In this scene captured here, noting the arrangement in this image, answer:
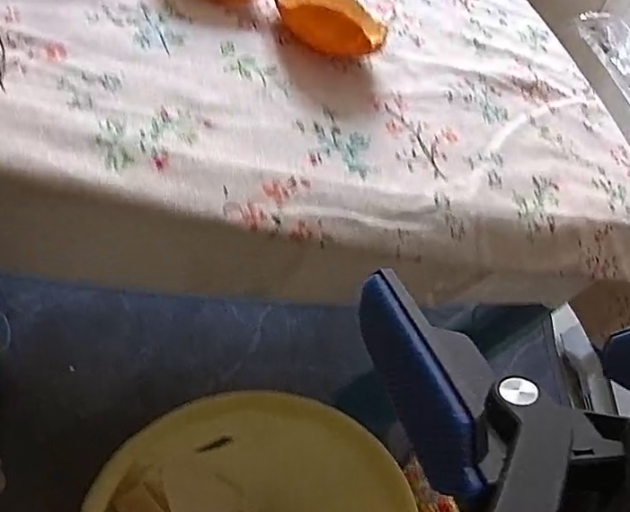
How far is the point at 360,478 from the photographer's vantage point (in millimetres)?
378

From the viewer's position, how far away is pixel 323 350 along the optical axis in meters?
0.68

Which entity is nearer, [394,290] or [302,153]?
[394,290]

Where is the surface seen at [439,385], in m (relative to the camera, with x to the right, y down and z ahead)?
(0.021, 0.022, 0.090)

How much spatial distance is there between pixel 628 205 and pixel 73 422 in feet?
1.70

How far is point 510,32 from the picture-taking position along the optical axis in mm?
402

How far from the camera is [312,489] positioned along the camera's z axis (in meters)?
0.43

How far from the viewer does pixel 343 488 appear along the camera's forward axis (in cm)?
39.4

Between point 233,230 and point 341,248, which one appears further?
point 341,248

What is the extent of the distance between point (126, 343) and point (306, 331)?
219mm

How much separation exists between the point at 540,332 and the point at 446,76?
25.51 inches

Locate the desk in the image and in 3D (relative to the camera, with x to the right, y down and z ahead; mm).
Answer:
[492, 156], at (96, -48, 283)

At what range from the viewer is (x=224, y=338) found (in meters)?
0.64

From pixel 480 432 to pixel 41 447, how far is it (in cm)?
52.2

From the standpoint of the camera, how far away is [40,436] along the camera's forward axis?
0.49 metres

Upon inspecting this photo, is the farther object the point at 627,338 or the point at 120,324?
the point at 120,324

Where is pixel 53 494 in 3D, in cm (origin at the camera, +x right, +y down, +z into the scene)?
(-23.3, 24.8, 46.6)

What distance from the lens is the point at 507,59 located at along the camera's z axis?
36.6cm
